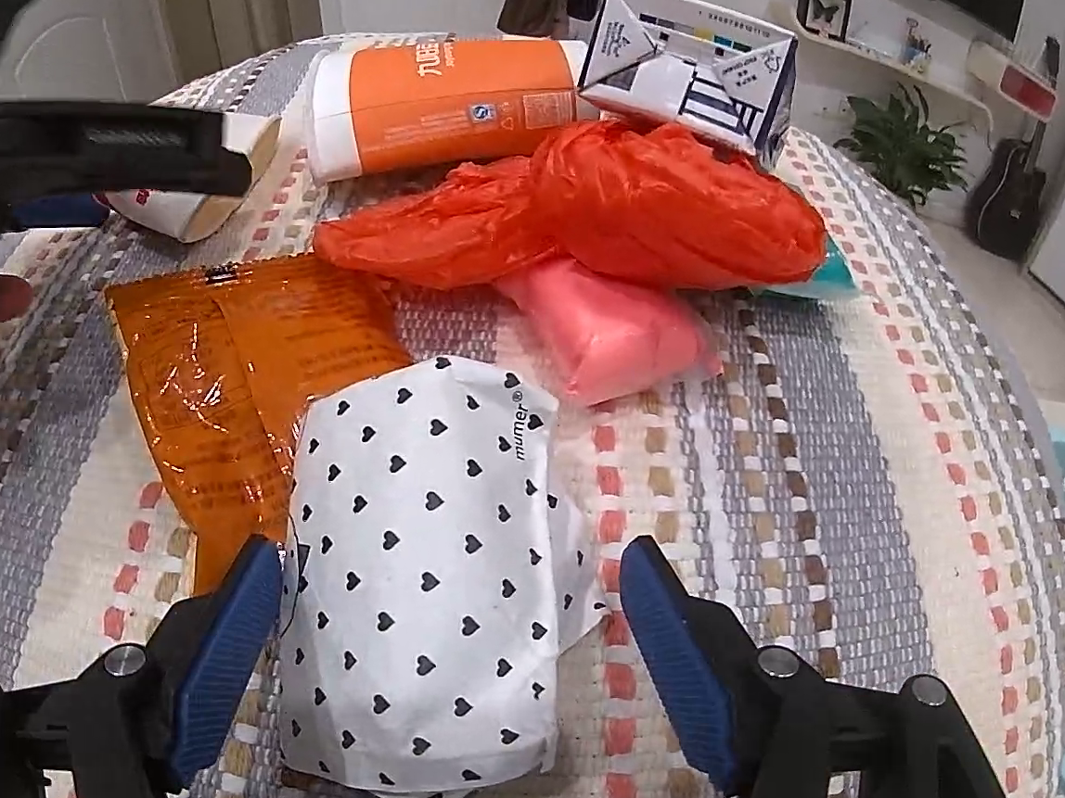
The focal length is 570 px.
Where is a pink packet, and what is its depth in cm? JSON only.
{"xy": [604, 333], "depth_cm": 13.6}
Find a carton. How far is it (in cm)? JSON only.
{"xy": [689, 63], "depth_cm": 11.9}
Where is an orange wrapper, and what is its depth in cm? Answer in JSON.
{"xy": [235, 368], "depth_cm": 13.4}
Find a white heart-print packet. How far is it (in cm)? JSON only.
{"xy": [429, 580], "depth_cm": 9.5}
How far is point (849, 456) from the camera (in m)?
0.139
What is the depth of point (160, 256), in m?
0.203
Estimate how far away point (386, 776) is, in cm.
8.3
